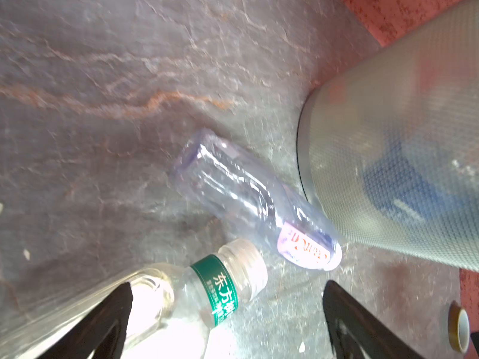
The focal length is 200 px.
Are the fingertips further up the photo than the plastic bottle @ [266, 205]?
No.

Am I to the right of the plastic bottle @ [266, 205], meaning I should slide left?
No.

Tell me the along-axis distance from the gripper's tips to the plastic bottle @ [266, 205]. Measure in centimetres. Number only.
6

